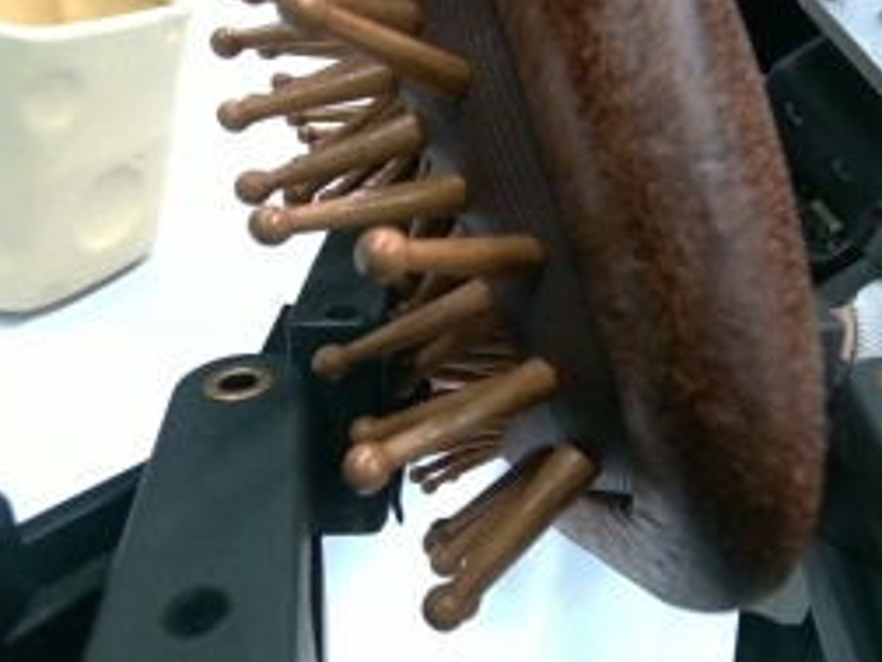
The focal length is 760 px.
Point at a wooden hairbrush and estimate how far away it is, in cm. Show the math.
Pixel: (533, 120)
Endpoints: (361, 265), (782, 172)
Apparent span = sqrt((782 - 361)**2 + (265 - 172)**2) = 431 px
True span ~ 3.8 cm
Distance = focal length * true span / apparent span = 760 * 3.8 / 431 = 6.7 cm
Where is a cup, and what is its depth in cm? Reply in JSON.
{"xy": [8, 33], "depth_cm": 20.4}
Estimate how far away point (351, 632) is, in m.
0.225
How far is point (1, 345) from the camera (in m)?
0.259
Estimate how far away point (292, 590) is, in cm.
5.5
